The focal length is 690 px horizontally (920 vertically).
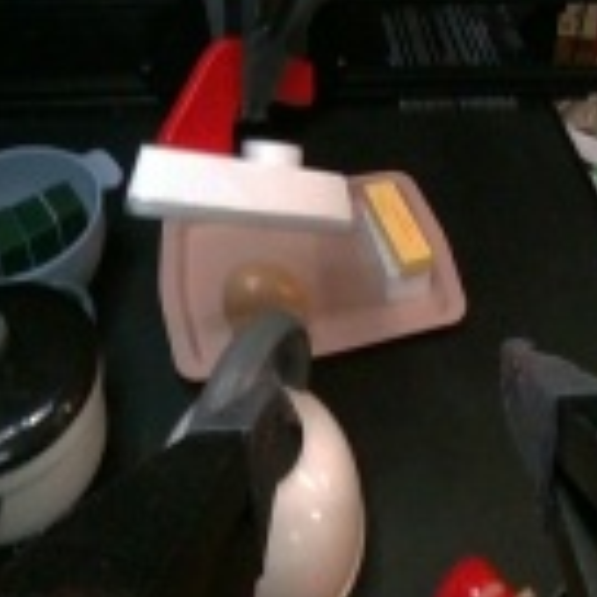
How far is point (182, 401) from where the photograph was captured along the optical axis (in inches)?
18.76

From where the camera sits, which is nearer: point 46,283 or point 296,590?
point 296,590

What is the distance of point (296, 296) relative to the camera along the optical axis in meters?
0.484

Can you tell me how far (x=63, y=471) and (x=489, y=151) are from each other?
0.427 meters

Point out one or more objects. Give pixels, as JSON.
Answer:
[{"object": "pink tray", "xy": [296, 274]}]

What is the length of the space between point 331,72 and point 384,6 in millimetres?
157

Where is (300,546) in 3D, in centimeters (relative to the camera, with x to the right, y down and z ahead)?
(0.2, 9.0, 33.7)

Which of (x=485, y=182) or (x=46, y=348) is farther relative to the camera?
(x=485, y=182)

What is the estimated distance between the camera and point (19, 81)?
0.701m

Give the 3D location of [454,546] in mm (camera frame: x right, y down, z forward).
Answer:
(94, 113, 410)

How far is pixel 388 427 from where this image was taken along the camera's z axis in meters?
0.460

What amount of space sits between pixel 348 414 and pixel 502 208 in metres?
0.222

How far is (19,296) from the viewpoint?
439 mm

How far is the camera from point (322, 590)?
0.347 metres

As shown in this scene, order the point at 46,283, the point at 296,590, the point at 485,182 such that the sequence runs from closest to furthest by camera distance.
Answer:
1. the point at 296,590
2. the point at 46,283
3. the point at 485,182

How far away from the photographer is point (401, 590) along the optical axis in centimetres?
39.6

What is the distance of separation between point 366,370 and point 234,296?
0.100 meters

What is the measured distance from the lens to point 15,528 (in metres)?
0.399
